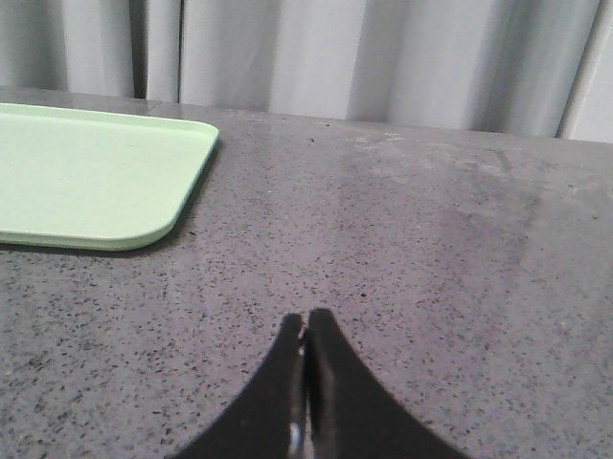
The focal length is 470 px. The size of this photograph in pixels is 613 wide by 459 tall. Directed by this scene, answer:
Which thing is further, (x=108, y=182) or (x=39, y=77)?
(x=39, y=77)

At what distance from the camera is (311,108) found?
2.103 ft

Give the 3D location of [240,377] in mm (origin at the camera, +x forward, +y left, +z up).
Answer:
(210, 28, -70)

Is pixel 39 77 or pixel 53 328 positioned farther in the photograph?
pixel 39 77

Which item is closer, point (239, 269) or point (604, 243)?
point (239, 269)

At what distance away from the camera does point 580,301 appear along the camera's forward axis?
29.1 cm

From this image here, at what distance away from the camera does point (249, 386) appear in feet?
0.263

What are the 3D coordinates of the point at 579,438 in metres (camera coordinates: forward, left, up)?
(0.197, -0.115, -0.091)

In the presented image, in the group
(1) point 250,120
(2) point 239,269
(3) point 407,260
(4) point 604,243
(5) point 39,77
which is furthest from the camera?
(5) point 39,77

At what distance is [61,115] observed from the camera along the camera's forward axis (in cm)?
51.4

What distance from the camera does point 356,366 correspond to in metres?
0.085

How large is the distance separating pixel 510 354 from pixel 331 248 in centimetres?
12.7

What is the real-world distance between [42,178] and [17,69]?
1.162 ft

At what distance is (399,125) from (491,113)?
12.5cm

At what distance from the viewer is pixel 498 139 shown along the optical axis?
0.627 metres

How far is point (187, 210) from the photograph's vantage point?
13.85 inches

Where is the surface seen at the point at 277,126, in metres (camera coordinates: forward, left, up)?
(0.582, 0.033, 0.113)

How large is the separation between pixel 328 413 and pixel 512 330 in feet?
0.721

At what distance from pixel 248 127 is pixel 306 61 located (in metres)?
0.125

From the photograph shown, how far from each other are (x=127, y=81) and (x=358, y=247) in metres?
0.461

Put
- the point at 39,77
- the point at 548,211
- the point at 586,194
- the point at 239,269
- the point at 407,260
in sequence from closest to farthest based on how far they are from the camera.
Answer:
the point at 239,269, the point at 407,260, the point at 548,211, the point at 586,194, the point at 39,77

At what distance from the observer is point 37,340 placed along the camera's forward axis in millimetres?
218

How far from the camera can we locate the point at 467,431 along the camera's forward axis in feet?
0.640
